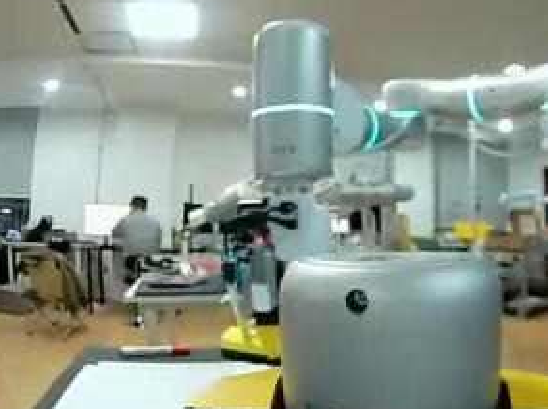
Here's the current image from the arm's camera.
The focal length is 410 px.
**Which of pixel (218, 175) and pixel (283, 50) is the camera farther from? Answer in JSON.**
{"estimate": "pixel (218, 175)"}

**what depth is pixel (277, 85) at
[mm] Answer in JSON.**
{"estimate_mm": 454}

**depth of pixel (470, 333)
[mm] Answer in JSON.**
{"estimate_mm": 68}

